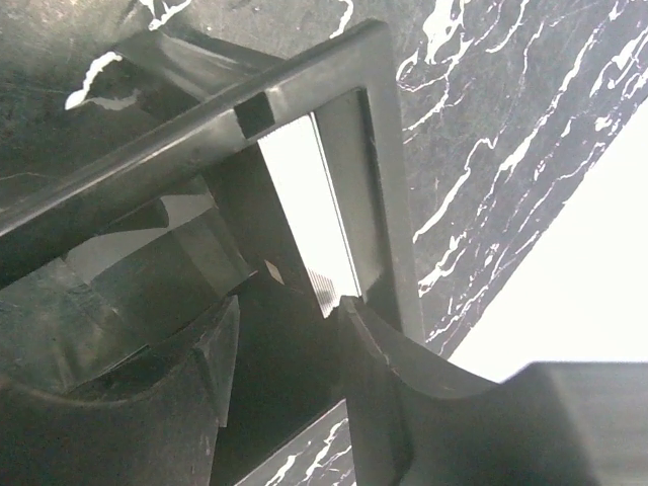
The range from the camera to the spot at (316, 308) is 14.1 cm.
Measured from the camera, the spot at (496, 375) is 39.1 cm away.
How much farther the spot at (170, 285) is than the spot at (368, 188) from the camera: 6.7 cm.
Of the spot at (504, 272) and the spot at (394, 346), the camera is closer to the spot at (394, 346).
